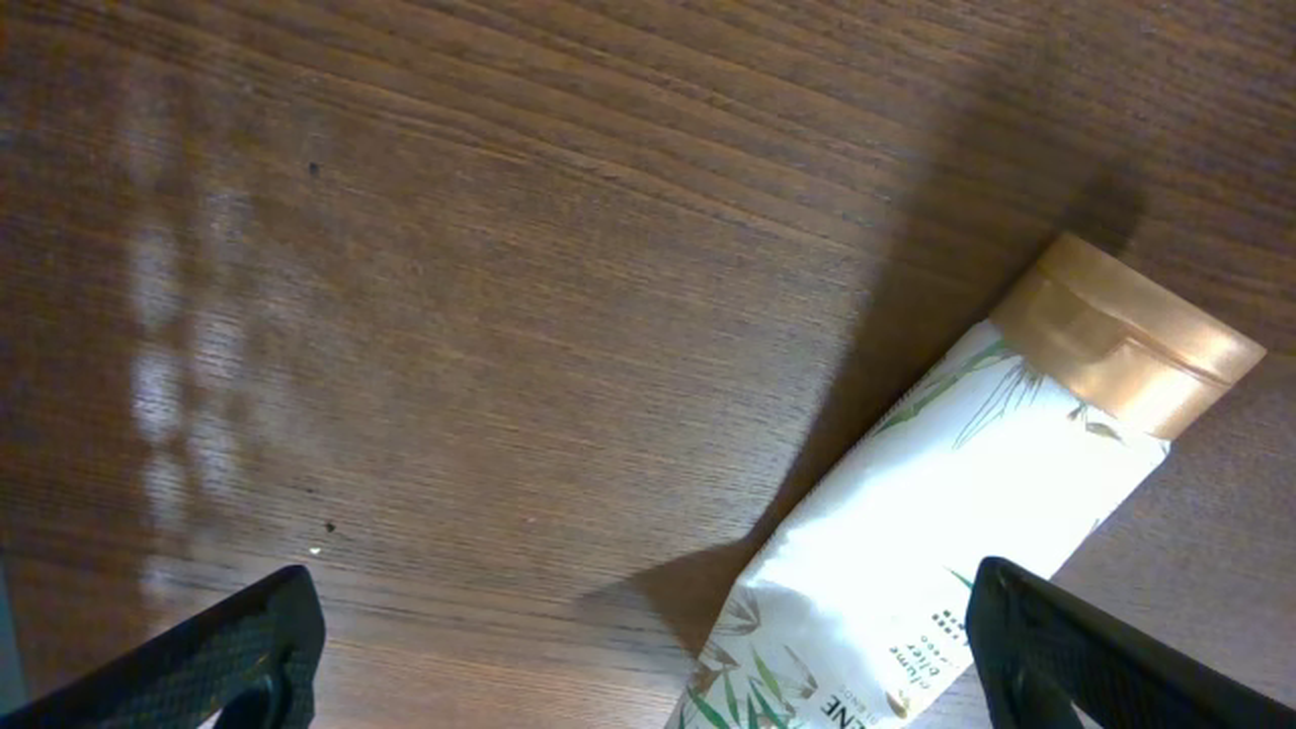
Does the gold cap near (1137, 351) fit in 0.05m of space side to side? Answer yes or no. Yes
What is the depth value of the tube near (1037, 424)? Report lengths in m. 0.146
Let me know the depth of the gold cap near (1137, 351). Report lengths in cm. 13.5
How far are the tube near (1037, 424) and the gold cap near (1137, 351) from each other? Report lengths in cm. 2.4
